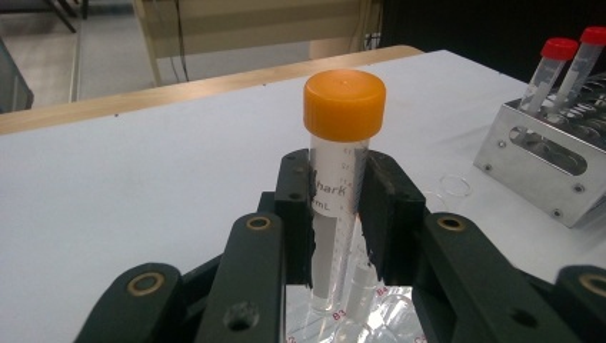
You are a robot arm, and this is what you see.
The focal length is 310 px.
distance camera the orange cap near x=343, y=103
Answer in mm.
Approximately 68 mm.

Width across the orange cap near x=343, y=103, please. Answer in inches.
Approximately 0.7 in.

